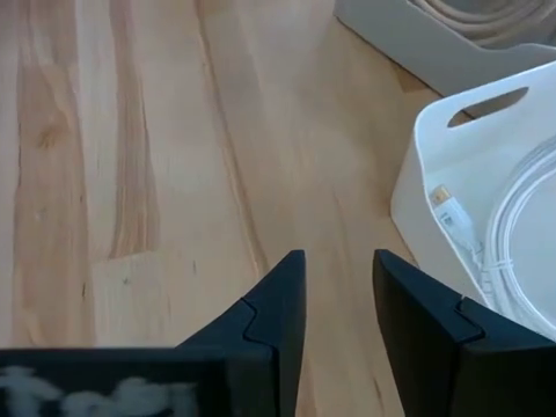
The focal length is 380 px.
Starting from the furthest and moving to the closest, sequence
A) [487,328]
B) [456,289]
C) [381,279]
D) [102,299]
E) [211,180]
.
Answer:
[211,180] > [102,299] > [456,289] > [381,279] > [487,328]

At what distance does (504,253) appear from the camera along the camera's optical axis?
202 mm

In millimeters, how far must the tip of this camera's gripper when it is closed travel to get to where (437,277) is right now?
128

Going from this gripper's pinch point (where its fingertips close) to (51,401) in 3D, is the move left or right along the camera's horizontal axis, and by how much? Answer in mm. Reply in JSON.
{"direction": "left", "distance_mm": 42}

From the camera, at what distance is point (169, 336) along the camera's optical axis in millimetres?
220

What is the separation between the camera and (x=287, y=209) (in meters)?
0.252

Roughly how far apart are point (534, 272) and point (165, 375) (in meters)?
0.260

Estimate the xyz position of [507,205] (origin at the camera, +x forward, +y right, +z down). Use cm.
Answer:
(20.5, 13.3, -0.2)

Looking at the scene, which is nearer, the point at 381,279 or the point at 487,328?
the point at 487,328

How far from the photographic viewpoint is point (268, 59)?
30.7cm

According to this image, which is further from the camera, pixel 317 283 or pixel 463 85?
pixel 463 85

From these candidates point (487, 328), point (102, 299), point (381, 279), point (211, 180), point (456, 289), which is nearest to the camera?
point (487, 328)

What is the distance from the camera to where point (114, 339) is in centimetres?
22.0

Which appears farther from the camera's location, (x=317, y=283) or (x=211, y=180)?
(x=211, y=180)

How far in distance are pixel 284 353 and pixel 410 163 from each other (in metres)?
0.153

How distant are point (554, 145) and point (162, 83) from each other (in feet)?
0.882

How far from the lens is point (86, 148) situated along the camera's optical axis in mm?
273

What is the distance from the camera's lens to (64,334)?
0.222 m

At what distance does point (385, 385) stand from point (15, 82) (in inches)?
13.16

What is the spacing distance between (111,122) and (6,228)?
96 millimetres

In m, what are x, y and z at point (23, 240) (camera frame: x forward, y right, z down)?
(0.246, -0.156, 0.020)

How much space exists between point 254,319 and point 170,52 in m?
0.296

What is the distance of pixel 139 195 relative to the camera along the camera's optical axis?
0.845 feet

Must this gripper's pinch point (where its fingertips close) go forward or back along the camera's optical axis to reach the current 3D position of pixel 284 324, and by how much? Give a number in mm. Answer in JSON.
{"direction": "back", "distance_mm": 43}

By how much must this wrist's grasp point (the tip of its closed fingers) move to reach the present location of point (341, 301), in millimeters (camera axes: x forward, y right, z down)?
(118, 18, 38)

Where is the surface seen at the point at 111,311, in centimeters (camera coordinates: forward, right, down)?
(22.7, -9.6, 5.9)

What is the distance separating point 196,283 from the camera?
233mm
